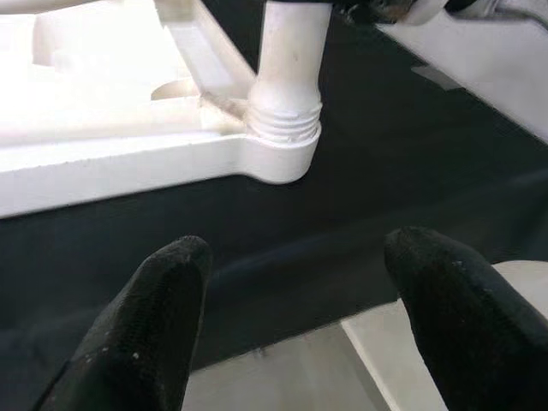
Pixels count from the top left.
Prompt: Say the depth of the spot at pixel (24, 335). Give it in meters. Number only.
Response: 0.171

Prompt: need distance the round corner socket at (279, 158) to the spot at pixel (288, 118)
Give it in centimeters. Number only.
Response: 3.0

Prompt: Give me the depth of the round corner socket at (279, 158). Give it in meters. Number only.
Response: 0.233

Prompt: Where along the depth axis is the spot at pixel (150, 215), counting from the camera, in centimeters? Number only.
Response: 21.9

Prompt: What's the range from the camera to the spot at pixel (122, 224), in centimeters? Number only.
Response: 21.1

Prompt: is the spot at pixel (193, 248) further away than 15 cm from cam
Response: No.

